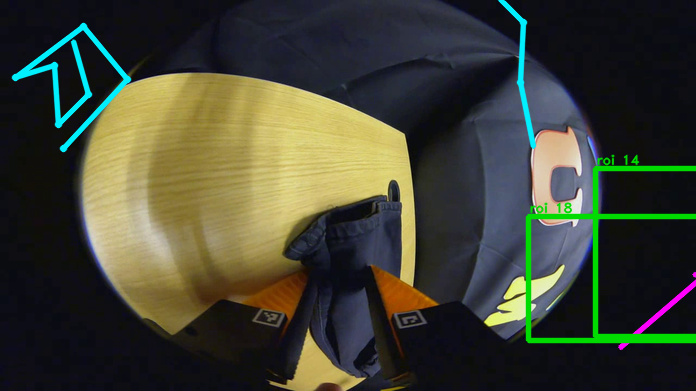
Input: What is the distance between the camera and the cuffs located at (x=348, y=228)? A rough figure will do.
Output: 13 cm.
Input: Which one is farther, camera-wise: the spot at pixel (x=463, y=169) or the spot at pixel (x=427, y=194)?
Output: The spot at pixel (x=427, y=194).
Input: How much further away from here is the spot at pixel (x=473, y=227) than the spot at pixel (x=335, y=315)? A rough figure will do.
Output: 20 cm.
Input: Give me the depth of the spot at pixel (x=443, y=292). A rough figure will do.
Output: 36 cm.
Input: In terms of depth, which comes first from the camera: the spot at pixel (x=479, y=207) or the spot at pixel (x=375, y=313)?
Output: The spot at pixel (x=375, y=313).
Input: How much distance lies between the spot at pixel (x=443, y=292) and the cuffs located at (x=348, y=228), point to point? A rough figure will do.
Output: 44 cm.
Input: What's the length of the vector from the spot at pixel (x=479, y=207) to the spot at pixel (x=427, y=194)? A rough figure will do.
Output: 15 cm.
